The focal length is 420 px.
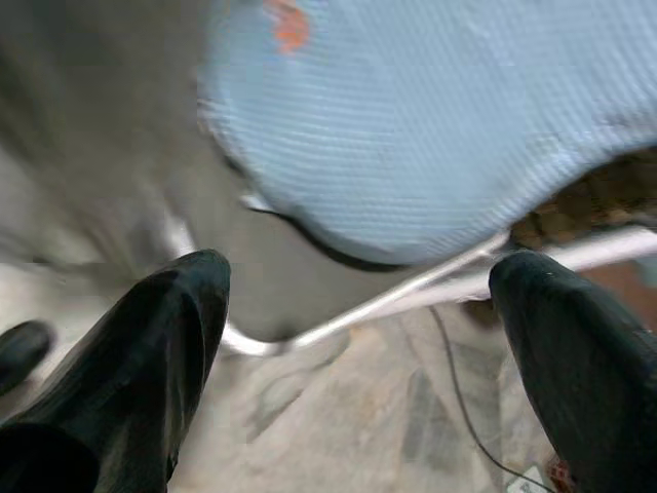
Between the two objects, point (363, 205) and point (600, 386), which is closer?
point (600, 386)

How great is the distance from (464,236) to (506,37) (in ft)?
0.412

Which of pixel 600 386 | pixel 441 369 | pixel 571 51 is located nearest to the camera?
pixel 600 386

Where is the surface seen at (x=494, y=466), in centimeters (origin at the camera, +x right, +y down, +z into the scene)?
(37.6, 50.9, 93.2)

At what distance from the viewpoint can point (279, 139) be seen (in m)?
0.304

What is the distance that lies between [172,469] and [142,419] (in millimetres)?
21

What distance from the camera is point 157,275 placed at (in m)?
0.082

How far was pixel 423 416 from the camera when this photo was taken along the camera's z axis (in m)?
0.879

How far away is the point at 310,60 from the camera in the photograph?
285mm

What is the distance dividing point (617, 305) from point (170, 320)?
0.077m

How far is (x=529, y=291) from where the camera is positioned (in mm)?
86

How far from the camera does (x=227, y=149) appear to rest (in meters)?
0.326

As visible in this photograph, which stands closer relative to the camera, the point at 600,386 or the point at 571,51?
the point at 600,386

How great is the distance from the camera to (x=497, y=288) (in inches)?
3.97

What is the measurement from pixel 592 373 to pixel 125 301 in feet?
0.264

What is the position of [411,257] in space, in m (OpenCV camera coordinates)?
(0.061, 0.011, 0.308)

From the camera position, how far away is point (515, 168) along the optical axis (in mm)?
258

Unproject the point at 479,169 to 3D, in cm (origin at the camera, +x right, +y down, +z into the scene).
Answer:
(9.7, -4.7, 26.4)

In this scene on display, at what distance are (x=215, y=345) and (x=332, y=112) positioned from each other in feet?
0.741

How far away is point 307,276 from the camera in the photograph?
378 millimetres

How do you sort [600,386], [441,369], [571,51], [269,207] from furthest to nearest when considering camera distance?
[441,369] → [269,207] → [571,51] → [600,386]

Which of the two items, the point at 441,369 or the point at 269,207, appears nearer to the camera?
the point at 269,207

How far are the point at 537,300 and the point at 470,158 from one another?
0.199 metres
